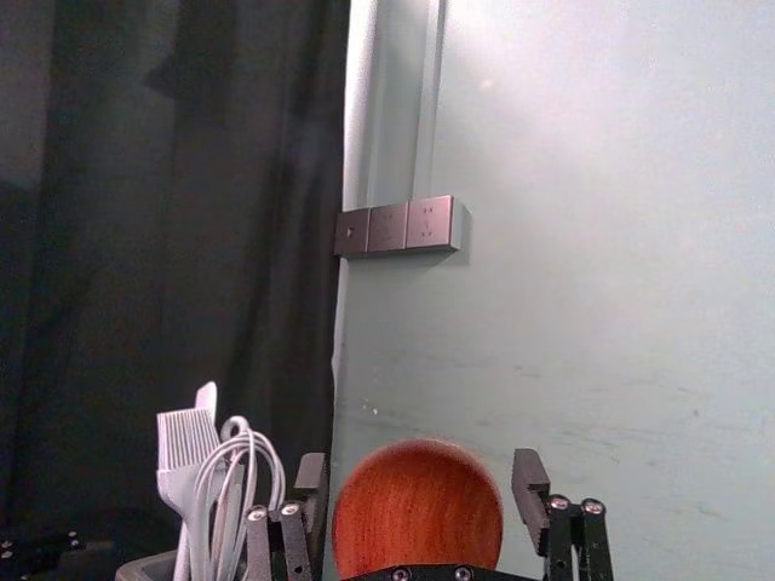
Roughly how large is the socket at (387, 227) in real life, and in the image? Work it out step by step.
Actual size ≈ 8.2 cm
Edge pixels: (386, 251), (389, 206)
Size in pixels = √((389 − 386)² + (251 − 206)²) = 45 px
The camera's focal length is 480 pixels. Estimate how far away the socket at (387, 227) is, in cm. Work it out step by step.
Distance from the camera = focal length × actual size / size in pixels = 480 × 8.2 / 45 = 87.5 cm
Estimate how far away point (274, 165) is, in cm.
90.2
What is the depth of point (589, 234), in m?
0.686
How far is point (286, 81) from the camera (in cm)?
92.4
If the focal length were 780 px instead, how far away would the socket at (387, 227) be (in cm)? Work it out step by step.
Distance from the camera = focal length × actual size / size in pixels = 780 × 8.2 / 45 = 142.1 cm
